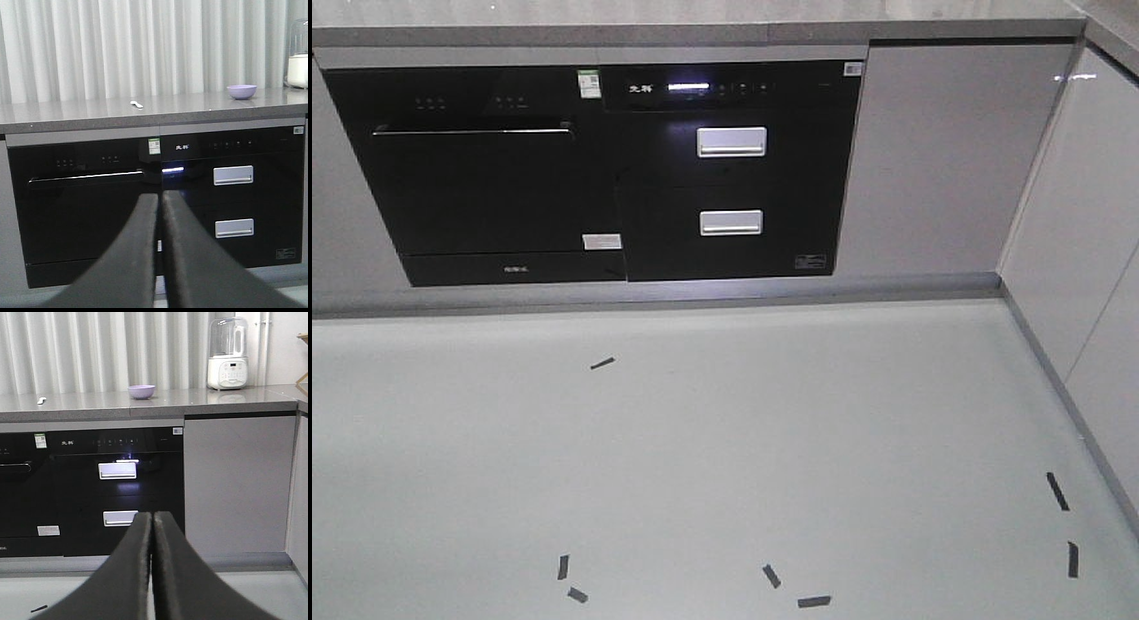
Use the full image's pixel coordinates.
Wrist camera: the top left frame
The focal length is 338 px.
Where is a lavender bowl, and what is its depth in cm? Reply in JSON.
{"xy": [241, 91], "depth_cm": 149.9}
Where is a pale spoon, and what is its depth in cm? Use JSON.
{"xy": [137, 103], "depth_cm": 154.1}
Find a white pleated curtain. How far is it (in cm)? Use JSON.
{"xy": [118, 35], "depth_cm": 186.4}
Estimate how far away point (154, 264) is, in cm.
7.6
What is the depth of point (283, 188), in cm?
141.2
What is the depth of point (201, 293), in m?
0.06
